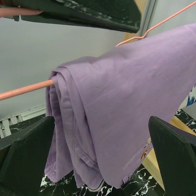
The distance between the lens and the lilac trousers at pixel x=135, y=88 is 15.7 centimeters.
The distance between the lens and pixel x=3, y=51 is 54.3 centimeters.
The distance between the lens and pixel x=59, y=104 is 13.2 centimeters.
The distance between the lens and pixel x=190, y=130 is 63.3 centimeters.
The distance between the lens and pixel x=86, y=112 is 12.9 centimeters.
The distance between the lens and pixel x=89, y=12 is 9.6 centimeters.
